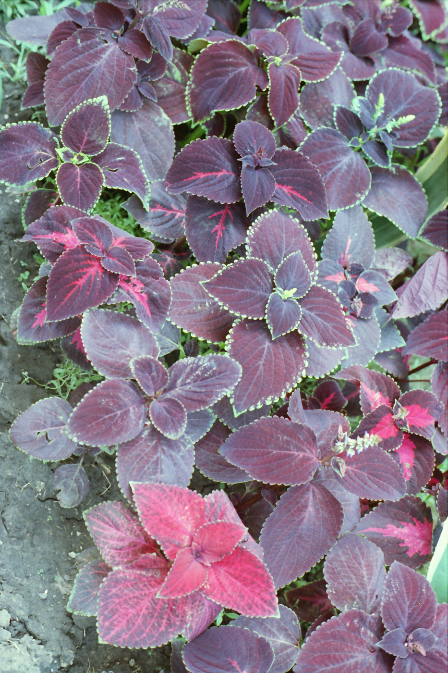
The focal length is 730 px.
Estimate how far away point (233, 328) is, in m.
0.691
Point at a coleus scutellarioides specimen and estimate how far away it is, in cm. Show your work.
Pixel: (169, 567)
Endpoints: (77, 579), (260, 556)
Span in the image = sqrt((260 - 77)**2 + (579 - 556)**2) = 184 px
Actual span ~ 16.1 cm
Distance from the camera = focal length * actual span / span in the image = 730 * 16.1 / 184 = 63.9 cm
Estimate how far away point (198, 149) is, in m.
0.757
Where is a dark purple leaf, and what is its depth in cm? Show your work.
Pixel: (300, 531)
Endpoints: (274, 583), (324, 489)
Span in the image = sqrt((324 - 274)**2 + (583 - 489)**2) = 106 px
Actual span ~ 10.0 cm
Distance from the camera = focal length * actual span / span in the image = 730 * 10.0 / 106 = 68.9 cm
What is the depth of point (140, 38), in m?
0.774
